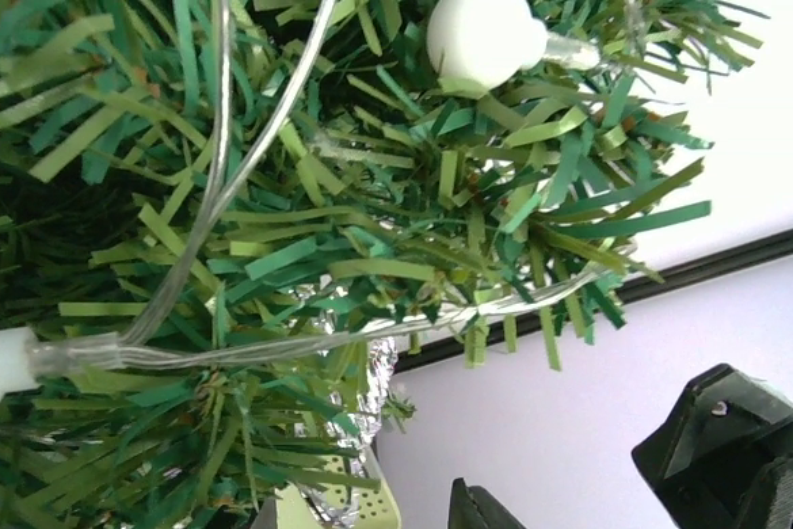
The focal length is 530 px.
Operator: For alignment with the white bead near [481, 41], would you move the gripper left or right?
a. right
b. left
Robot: a.
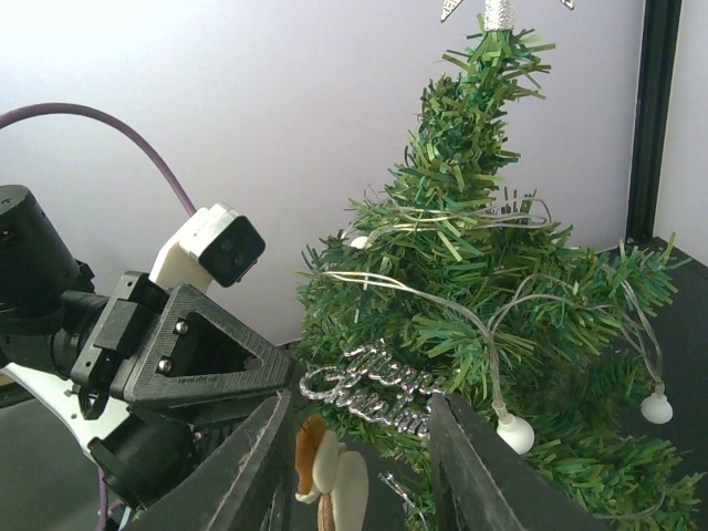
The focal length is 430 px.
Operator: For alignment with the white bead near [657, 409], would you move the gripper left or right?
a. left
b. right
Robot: b.
